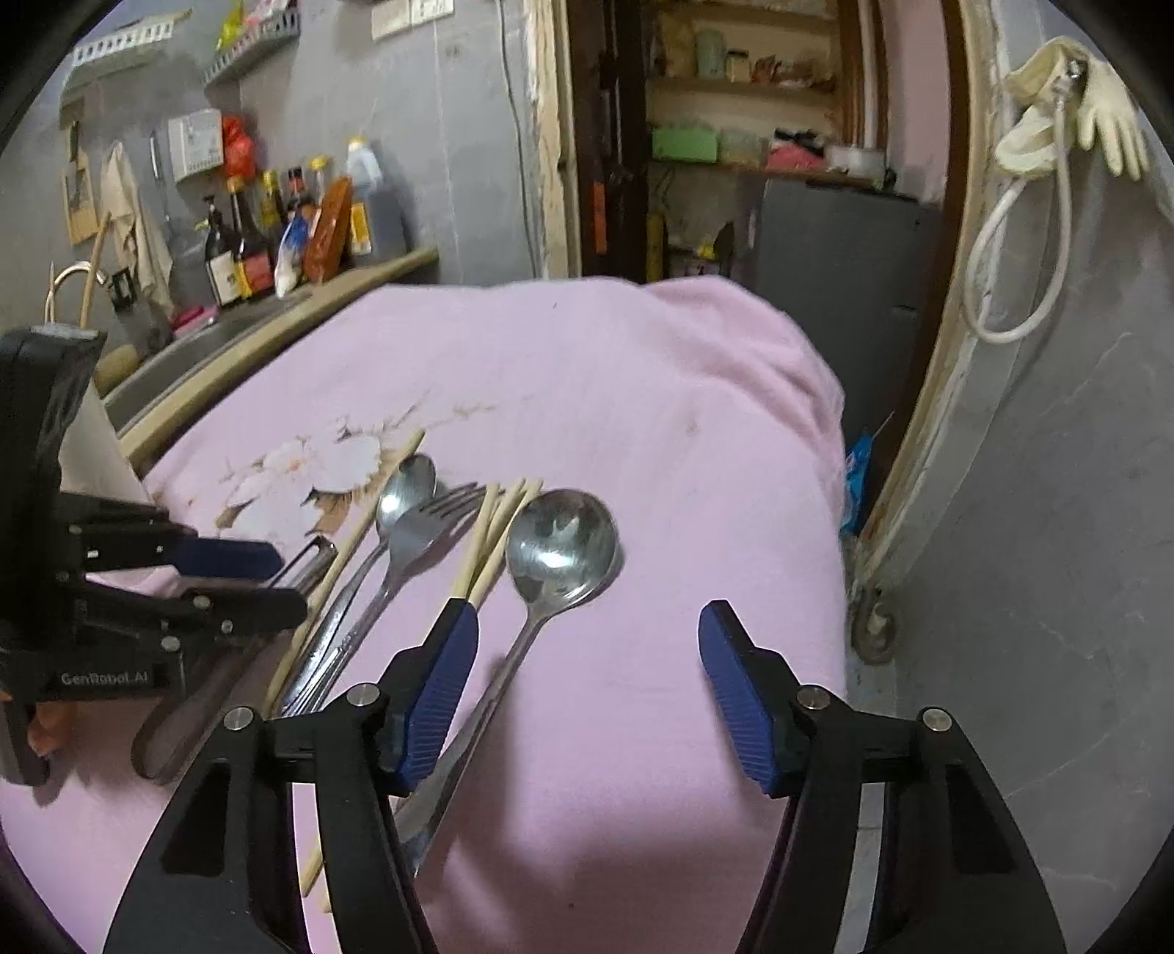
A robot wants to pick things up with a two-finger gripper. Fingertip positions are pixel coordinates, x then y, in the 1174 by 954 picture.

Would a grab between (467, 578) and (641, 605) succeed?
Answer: No

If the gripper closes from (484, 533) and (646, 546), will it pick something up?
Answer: Yes

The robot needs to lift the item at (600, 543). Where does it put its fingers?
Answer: [[471, 536], [660, 553]]

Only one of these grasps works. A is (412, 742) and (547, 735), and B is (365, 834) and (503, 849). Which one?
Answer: B

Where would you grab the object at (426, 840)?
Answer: [[373, 834], [492, 848]]

